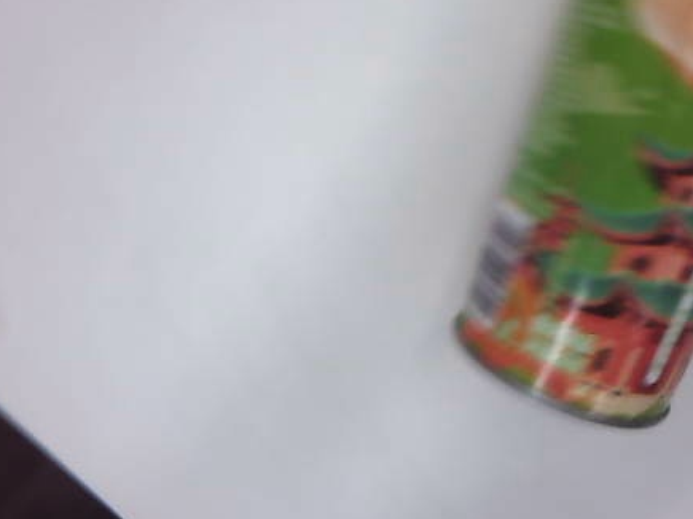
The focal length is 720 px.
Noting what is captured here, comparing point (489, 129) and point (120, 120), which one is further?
point (120, 120)

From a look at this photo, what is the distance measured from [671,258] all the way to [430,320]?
0.108 m

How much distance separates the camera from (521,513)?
0.262 meters

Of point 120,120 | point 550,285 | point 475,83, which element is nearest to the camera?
point 550,285

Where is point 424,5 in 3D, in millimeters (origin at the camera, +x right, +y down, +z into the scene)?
(25, -81, 231)

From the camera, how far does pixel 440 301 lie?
25.6 cm

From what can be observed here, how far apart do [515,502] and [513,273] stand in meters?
0.119

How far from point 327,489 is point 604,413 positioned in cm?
14.4

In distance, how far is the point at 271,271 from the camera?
276mm

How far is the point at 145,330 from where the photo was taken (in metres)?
0.302

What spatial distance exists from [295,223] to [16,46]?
0.127 meters

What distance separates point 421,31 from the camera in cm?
23.4

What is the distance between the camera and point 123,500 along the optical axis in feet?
1.069

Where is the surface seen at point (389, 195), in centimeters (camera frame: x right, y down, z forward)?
(1.5, -2.3, 25.2)

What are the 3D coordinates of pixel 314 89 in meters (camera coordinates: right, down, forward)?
(-0.011, -0.058, 0.252)

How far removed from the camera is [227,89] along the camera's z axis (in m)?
0.263

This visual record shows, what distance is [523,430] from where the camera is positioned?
0.839 ft

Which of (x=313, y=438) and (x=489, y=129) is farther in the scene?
(x=313, y=438)

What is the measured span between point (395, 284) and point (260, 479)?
0.346 ft

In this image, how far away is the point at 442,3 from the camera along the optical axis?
22.9 centimetres

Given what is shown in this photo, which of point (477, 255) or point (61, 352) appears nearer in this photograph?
point (477, 255)

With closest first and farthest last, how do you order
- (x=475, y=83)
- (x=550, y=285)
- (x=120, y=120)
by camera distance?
(x=550, y=285), (x=475, y=83), (x=120, y=120)

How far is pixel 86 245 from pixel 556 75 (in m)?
0.204
